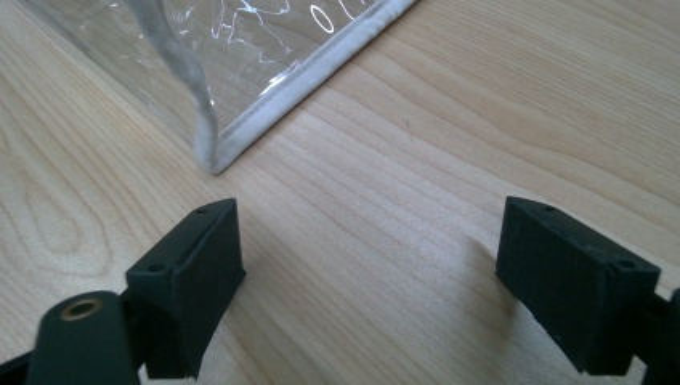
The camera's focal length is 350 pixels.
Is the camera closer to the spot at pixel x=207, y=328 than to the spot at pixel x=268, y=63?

Yes.

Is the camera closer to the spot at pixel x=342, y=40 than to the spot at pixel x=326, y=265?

No.

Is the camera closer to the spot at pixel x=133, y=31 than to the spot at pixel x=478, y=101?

No.

